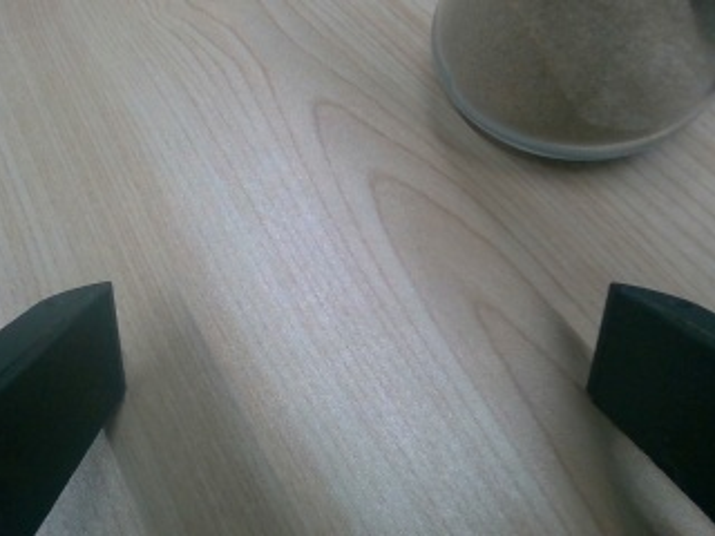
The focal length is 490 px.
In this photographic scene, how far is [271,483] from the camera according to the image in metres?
0.128

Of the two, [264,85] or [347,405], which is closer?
[347,405]

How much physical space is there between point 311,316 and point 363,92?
0.323 feet

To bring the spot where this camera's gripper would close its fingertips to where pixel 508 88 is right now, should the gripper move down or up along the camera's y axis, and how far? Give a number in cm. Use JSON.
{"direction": "up", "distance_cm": 6.3}

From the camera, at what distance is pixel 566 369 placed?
0.150 meters

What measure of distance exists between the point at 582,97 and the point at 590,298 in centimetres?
6.1

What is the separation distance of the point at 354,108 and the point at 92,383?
5.71 inches

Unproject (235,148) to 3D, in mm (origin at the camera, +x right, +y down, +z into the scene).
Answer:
(-46, -45, 180)

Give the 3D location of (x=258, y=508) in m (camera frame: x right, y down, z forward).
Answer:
(-0.026, 0.063, 0.125)

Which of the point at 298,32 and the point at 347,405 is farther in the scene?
the point at 298,32

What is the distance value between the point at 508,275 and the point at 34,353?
0.447ft

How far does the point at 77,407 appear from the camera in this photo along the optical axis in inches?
3.08

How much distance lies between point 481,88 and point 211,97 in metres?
0.104

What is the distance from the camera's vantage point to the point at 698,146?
0.630 ft

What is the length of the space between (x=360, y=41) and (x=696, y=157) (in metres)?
0.137

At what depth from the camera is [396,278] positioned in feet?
0.524

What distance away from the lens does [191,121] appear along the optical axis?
0.606 ft

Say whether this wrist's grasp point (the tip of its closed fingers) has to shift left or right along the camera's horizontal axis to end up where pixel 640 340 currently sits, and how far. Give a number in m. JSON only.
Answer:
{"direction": "right", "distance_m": 0.052}

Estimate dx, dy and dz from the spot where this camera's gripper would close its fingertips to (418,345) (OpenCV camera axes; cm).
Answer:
(2.0, 1.7, 3.7)

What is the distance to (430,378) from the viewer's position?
0.145 m

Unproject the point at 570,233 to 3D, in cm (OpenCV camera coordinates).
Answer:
(7.2, -1.2, 17.2)

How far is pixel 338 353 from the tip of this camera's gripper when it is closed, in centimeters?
3.9

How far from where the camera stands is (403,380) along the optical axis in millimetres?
144

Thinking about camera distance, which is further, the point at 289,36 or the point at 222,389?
the point at 289,36

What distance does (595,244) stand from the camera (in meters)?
0.170
